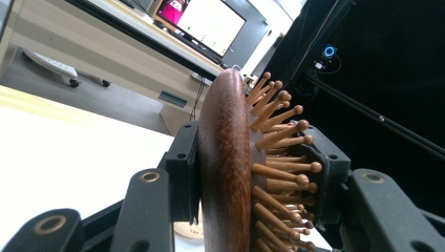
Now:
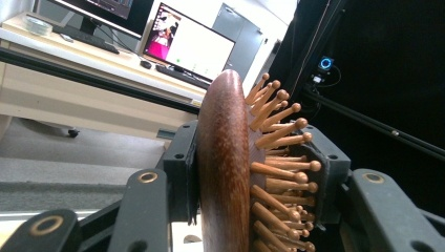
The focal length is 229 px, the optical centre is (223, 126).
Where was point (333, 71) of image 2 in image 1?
[334, 60]
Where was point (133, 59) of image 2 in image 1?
[147, 17]
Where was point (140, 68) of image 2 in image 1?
[153, 25]
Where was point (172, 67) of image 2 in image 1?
[182, 34]
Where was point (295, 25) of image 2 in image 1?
[307, 9]
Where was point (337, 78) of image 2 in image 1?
[337, 67]
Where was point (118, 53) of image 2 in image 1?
[133, 7]
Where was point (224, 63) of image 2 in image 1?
[230, 42]
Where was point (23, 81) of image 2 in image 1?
[40, 14]
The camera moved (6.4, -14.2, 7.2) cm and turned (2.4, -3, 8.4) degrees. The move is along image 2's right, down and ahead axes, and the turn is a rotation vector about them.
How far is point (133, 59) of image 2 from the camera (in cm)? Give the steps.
Same point in image 1: (147, 17)
Lens distortion: small
Without the rotation = (147, 17) rotated by (-2.4, 3, -8.4) degrees = (147, 41)
Parallax in y = 41 − 59 = -18 px
Pixels from centre = 41 − 126 = -85 px
Depth = (focal length × move down − pixels from centre × move ahead) ÷ parallax = (229 × (-14.2) − (-85) × 7.2) ÷ (-18) = (-3251.8 − (-612)) ÷ (-18) = -2639.8 ÷ (-18) = 146.7 cm
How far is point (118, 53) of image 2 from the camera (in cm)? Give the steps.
Same point in image 1: (133, 7)
Lens distortion: small
Without the rotation = (133, 7) rotated by (-2.4, 3, -8.4) degrees = (133, 34)
Parallax in y = 34 − 53 = -19 px
Pixels from centre = 34 − 126 = -92 px
Depth = (focal length × move down − pixels from centre × move ahead) ÷ parallax = (229 × (-14.2) − (-92) × 7.2) ÷ (-19) = (-3251.8 − (-662.4)) ÷ (-19) = -2589.4 ÷ (-19) = 136.3 cm
